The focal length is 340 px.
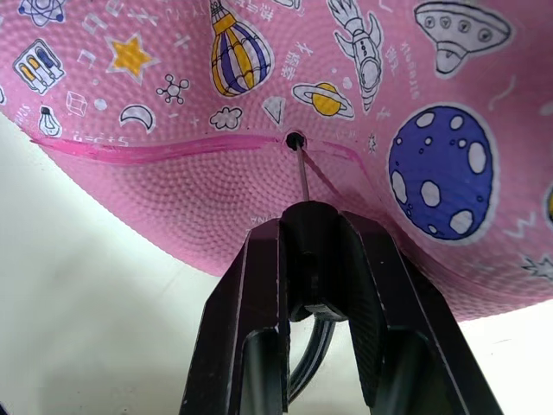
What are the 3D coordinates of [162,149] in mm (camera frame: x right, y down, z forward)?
(-32, -15, 94)

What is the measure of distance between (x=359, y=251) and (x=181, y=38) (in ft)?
0.22

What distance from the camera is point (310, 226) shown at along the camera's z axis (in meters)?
0.09

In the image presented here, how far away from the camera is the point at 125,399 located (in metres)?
0.18

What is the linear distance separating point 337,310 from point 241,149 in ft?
0.20

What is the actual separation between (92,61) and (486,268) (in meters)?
0.10

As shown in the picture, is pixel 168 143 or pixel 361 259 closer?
pixel 361 259

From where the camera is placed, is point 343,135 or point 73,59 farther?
point 343,135

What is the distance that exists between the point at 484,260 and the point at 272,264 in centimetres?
4.2

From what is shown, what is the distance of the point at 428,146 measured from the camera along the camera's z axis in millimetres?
66

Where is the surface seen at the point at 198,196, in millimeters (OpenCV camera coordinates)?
(-24, -2, 105)

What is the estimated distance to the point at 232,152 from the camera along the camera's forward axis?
0.361 feet

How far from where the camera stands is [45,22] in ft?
0.25

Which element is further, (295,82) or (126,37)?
(295,82)

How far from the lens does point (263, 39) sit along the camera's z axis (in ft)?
0.33

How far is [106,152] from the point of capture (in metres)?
0.09

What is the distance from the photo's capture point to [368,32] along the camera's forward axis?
7.8 centimetres

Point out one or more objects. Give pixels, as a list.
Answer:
- needle [302, 175]
